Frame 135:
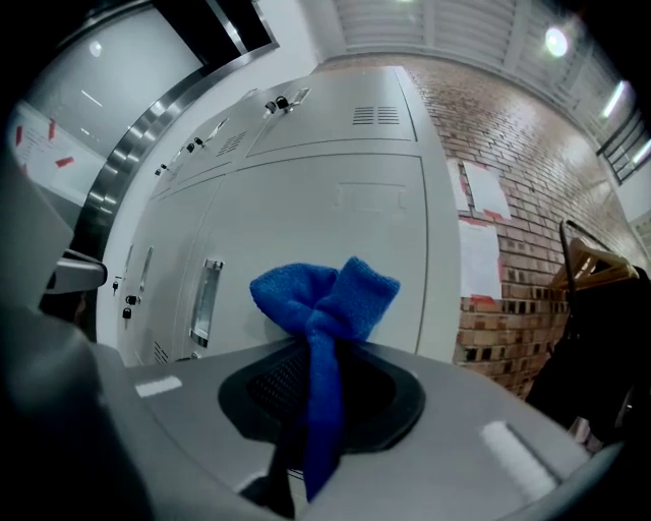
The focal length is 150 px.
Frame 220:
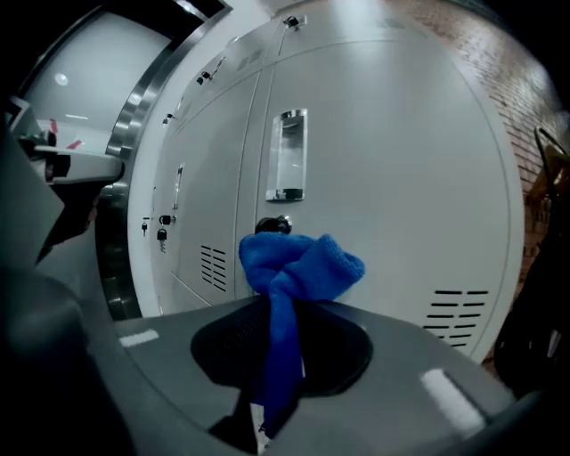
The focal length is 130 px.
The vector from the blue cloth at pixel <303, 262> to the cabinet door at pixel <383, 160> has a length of 4.0 inches.
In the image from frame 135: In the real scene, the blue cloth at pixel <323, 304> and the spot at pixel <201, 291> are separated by 6.6 inches, point to point.
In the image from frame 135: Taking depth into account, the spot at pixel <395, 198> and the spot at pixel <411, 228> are 1.3 inches apart.
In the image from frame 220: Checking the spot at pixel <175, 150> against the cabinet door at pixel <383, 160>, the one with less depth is the cabinet door at pixel <383, 160>.
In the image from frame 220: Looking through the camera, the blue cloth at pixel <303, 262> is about 3.5 inches away.
